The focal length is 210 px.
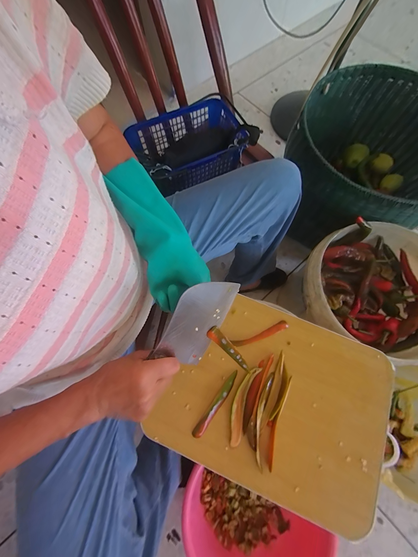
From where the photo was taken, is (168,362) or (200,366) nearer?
(168,362)

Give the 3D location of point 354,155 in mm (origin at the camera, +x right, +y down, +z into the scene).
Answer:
(504, -426, 742)

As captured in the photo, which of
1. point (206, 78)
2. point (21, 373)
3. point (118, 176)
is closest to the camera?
point (21, 373)

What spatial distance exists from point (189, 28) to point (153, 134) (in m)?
1.040

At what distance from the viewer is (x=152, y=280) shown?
30.3 cm

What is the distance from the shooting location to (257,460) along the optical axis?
13.54 inches

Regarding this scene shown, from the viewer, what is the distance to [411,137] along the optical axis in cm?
67.9

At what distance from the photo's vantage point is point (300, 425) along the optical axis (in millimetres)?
368

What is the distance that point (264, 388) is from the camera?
0.379 metres

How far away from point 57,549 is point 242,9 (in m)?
1.823

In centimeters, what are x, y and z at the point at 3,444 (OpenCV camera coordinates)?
(-21.7, 17.6, 22.6)

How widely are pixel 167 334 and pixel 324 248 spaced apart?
1.356 ft

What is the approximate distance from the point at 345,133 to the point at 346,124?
29 mm

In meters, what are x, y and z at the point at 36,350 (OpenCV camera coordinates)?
(-0.148, 0.062, 0.184)

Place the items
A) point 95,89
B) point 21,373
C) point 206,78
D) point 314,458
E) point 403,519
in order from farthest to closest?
point 206,78, point 403,519, point 314,458, point 95,89, point 21,373

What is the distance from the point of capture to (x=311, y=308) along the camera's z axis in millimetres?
495

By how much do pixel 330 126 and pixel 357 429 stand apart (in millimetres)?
940

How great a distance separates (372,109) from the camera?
0.694 metres

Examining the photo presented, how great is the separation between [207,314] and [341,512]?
0.377 m

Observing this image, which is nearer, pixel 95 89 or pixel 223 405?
pixel 95 89

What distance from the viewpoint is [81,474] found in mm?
303

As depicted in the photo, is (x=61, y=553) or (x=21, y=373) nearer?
(x=21, y=373)

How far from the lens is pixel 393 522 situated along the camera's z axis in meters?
0.618
